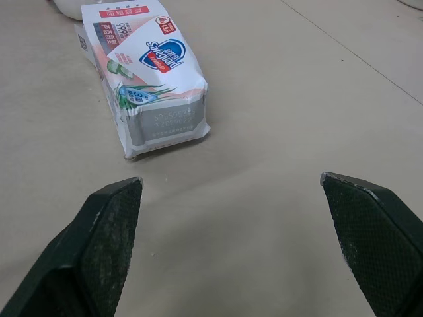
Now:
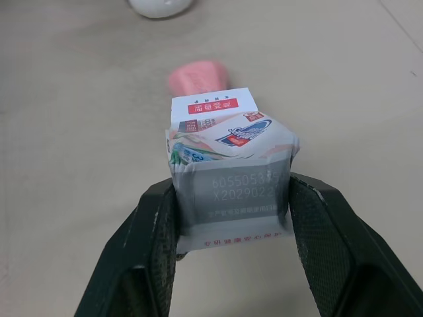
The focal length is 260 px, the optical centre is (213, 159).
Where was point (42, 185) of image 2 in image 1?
out of view
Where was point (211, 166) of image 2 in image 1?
moved
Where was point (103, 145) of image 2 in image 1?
[5, 127]
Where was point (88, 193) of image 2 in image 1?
out of view
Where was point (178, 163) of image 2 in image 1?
moved
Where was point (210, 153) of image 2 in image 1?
moved
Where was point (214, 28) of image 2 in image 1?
hidden
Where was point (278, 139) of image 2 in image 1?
moved
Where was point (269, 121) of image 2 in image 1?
moved
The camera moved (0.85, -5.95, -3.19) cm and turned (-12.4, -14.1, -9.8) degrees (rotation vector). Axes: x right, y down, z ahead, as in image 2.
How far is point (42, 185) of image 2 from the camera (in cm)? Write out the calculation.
Match in image 1: out of view, so can't triangulate
Depth: about 18.6 cm
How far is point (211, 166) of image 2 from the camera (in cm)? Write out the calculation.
Match in image 1: it moved, so can't triangulate
Depth: about 8.2 cm
